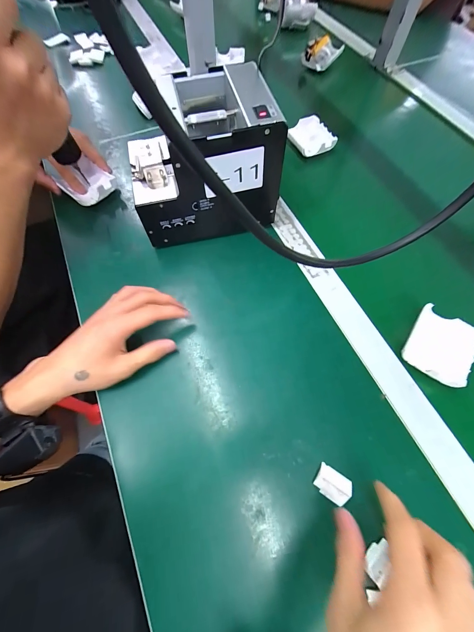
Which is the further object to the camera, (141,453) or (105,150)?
(105,150)

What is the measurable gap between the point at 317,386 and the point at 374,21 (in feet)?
3.993

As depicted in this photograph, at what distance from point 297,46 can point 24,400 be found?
1.006 meters

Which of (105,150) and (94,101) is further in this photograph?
(94,101)

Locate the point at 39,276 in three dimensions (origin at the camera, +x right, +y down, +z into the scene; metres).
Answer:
(-0.344, -0.068, 0.460)

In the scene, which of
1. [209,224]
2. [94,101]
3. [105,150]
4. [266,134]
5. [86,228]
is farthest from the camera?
[94,101]

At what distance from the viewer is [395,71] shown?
0.582 m

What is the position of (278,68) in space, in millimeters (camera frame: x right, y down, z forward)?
(118, -705, 753)

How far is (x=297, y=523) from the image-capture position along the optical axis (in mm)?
258

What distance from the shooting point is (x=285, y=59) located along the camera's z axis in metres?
0.724

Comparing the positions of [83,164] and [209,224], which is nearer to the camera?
[209,224]

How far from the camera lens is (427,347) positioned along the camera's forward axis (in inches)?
12.00

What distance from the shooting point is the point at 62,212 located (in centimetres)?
39.1

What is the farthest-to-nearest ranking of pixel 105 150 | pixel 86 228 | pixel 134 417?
pixel 105 150 → pixel 86 228 → pixel 134 417

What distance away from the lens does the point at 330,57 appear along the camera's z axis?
1.865ft

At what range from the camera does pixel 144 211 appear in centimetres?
32.1

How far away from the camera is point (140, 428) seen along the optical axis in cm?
29.9

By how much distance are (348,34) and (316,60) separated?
306 mm

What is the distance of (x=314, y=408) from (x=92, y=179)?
46.2 cm

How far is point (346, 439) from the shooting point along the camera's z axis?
288mm

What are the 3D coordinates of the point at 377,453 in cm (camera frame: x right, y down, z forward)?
(14.8, 14.5, 27.8)

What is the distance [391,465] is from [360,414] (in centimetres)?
5.4
